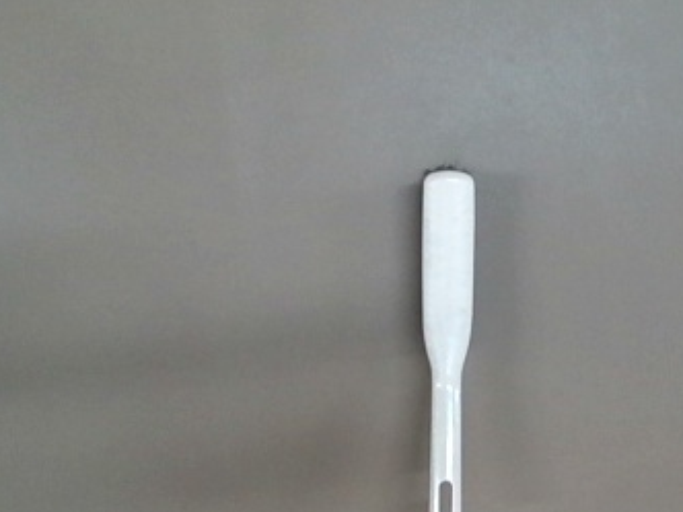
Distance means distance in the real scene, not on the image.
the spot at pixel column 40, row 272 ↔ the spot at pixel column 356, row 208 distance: 258 millimetres
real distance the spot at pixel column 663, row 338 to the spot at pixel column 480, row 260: 169 millimetres
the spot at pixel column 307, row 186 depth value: 651 millimetres
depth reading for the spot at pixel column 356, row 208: 649 millimetres
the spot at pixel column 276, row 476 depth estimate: 677 millimetres
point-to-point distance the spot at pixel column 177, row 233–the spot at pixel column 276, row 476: 217 millimetres
